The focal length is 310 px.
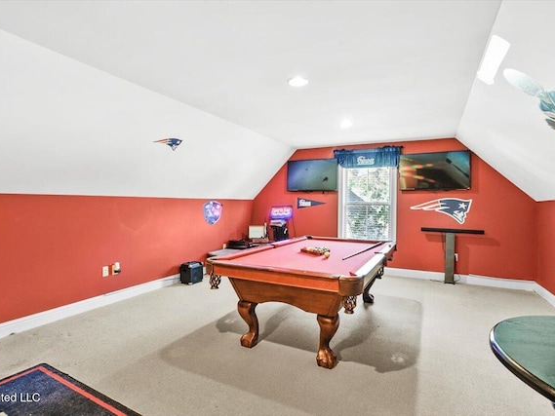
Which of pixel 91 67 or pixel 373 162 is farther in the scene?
pixel 373 162

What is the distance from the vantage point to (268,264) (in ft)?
8.72

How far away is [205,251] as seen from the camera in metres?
5.52

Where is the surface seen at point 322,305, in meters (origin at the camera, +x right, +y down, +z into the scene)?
(0.34, 0.75, 2.41)

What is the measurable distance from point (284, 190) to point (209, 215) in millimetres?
1684

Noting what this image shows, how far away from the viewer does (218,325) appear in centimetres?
319

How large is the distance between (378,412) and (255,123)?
3563 mm

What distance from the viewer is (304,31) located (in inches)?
80.3

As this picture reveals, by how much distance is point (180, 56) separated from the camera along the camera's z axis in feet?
7.80

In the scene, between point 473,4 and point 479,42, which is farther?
point 479,42

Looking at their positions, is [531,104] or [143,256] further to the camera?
[143,256]

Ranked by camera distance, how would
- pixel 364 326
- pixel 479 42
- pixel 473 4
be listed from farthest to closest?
1. pixel 364 326
2. pixel 479 42
3. pixel 473 4

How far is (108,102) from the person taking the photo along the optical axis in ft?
9.31

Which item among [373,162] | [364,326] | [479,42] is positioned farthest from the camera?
[373,162]

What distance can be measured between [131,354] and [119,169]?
2.10 metres

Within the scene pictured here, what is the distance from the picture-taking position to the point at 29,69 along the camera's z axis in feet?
7.26

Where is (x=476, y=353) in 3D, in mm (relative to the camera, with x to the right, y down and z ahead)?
(1689, 1237, 2732)

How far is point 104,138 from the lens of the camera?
314 cm

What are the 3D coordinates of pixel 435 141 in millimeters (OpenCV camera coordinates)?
(2606, -1097, 5287)

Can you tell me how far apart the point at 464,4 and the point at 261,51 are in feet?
4.16

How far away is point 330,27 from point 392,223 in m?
4.21

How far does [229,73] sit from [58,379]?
2697mm

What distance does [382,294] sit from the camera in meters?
4.37
